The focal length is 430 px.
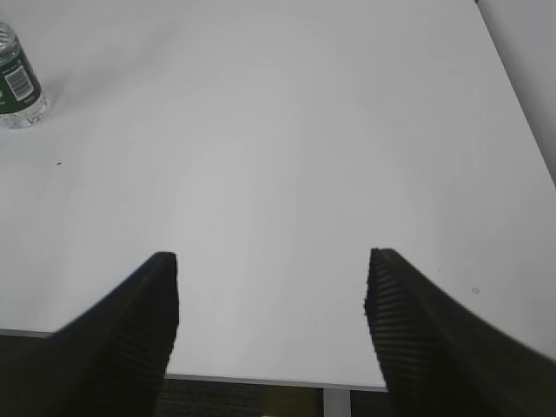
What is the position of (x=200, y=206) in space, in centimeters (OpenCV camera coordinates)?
(-7.8, 1.3, 41.5)

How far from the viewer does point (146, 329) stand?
3.67 inches

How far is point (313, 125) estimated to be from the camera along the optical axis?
491 millimetres

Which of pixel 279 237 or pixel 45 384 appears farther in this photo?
pixel 279 237

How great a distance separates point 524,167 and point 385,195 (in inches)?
6.77

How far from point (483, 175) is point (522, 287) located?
128 mm

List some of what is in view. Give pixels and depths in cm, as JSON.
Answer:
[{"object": "bottle", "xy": [17, 82], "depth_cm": 41.4}]

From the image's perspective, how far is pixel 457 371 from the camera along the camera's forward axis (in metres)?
0.069

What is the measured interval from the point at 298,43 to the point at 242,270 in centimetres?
34.0

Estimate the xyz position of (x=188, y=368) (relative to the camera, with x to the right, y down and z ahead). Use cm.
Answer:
(-7.1, 13.5, 32.9)

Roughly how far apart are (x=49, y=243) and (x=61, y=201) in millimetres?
44

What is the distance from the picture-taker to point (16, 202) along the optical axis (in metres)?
0.399

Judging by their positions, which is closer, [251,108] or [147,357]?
[147,357]

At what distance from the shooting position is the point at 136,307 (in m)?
0.088

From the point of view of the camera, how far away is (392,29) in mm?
615

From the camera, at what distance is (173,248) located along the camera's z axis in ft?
1.267

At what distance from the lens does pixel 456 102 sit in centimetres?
53.5
